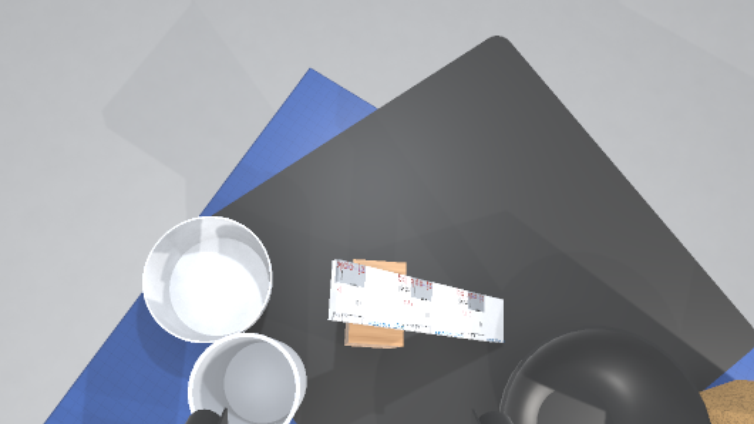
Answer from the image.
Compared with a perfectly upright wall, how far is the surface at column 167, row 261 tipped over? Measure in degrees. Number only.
10
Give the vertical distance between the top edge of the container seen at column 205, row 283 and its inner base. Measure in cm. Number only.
4.8
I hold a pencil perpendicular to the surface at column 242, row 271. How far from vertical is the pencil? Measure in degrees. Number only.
0
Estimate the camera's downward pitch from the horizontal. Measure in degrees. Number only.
73
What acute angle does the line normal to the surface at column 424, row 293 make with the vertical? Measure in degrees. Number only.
41
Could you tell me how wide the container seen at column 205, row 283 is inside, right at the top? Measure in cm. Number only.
10.5
